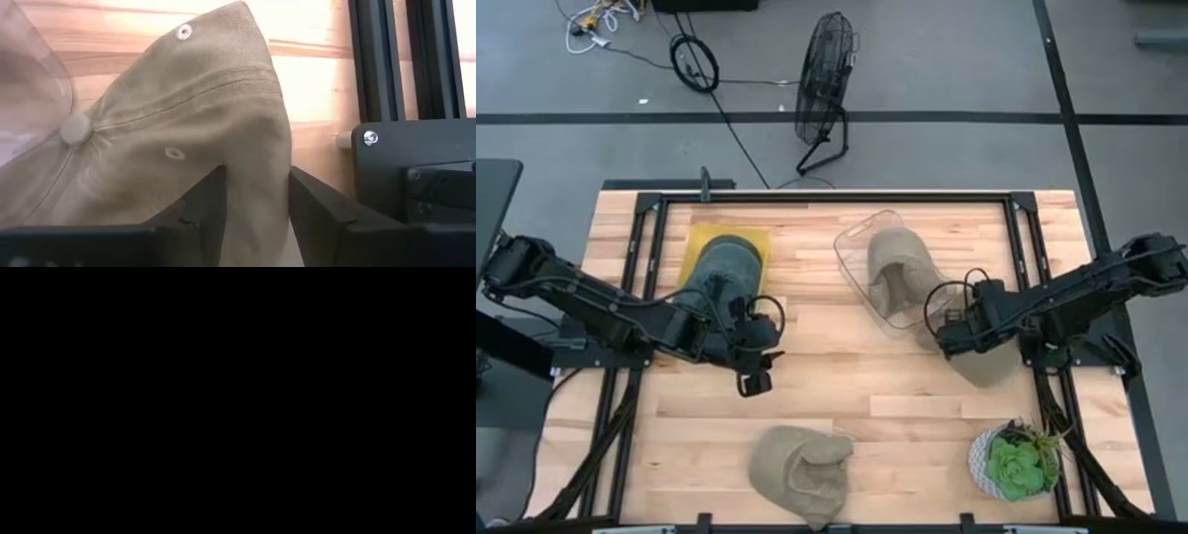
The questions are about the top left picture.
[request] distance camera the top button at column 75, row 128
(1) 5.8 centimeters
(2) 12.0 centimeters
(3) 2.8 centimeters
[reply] (2)
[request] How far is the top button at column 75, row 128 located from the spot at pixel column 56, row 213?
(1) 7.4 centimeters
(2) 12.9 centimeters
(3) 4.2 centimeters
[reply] (3)
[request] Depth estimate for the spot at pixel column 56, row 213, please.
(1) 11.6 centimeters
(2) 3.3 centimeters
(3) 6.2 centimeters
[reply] (1)
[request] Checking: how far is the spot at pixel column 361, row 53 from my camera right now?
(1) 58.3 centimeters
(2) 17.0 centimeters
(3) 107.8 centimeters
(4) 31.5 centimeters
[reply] (2)
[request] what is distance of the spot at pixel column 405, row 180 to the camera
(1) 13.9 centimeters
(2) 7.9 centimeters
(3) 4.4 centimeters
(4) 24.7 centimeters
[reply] (1)
